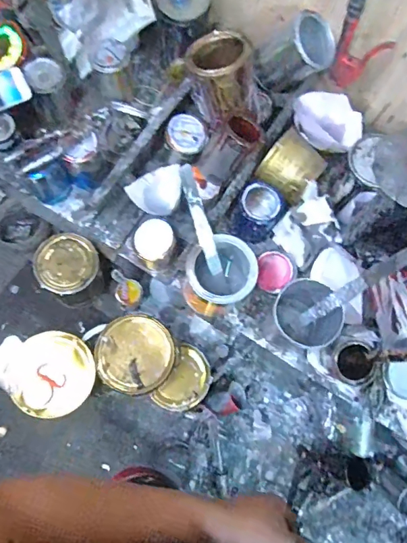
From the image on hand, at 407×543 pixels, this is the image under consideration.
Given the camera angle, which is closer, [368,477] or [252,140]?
[252,140]

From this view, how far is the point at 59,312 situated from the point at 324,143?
3.063 ft

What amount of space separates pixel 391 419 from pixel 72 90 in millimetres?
840

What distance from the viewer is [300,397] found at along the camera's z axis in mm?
1285

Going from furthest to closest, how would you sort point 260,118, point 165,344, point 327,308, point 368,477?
1. point 368,477
2. point 165,344
3. point 260,118
4. point 327,308

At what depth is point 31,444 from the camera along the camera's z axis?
1.232 m

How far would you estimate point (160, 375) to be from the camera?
908 millimetres

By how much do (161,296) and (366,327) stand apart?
69.7cm

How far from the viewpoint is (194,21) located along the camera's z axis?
31.95 inches

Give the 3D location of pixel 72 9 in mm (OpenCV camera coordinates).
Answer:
(-265, -532, 901)

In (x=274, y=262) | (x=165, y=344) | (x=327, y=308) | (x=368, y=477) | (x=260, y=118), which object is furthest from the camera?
(x=368, y=477)

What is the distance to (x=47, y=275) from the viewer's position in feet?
3.820

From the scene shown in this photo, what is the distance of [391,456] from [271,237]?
83.7 centimetres

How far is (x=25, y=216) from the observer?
4.656ft

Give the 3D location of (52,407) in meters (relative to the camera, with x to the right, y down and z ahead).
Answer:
(-0.295, 0.267, 0.878)

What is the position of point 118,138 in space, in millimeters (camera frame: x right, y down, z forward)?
(-165, -259, 867)

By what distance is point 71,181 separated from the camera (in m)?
0.818

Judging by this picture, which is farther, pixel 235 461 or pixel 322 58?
pixel 235 461

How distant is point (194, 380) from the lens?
1103mm

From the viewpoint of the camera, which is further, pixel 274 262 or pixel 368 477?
pixel 368 477

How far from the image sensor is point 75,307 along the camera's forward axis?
137.3 centimetres

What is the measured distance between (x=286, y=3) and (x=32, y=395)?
87.0 centimetres

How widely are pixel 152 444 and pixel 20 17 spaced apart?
1.066 metres
